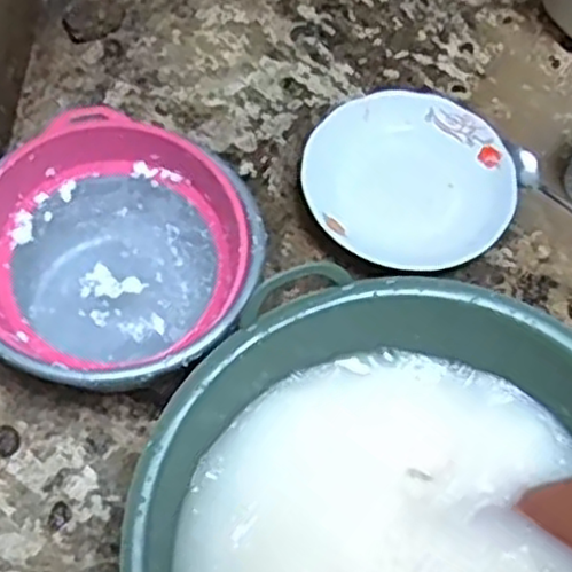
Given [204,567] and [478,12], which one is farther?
[478,12]

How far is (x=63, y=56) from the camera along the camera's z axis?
2.829 feet

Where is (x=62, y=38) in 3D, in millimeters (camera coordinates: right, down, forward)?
(-234, -258, 872)

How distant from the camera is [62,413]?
67.1 centimetres

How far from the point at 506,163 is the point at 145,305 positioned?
36.4 cm

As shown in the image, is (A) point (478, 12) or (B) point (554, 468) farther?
(A) point (478, 12)

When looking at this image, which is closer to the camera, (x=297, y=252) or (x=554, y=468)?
(x=554, y=468)

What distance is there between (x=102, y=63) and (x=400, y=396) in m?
0.49

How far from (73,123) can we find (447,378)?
0.36 m

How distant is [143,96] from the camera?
83.8 cm

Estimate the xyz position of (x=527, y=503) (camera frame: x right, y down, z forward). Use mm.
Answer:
(168, 152, 553)

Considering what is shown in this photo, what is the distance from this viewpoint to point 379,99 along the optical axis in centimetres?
80.5

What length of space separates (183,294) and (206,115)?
236 millimetres

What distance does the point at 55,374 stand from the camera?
1.864 feet

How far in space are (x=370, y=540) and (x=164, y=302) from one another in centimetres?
25.8

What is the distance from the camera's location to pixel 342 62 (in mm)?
868

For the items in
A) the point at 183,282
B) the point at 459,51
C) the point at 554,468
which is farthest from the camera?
the point at 459,51

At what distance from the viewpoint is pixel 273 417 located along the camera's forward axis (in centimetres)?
59.0

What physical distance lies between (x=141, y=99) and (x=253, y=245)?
28.7 centimetres

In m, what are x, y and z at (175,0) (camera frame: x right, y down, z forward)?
(-0.119, -0.308, 0.902)

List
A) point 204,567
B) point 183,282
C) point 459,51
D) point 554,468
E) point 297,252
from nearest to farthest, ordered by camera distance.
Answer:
1. point 204,567
2. point 554,468
3. point 183,282
4. point 297,252
5. point 459,51

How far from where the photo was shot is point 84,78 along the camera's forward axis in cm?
84.7

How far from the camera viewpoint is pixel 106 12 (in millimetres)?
874
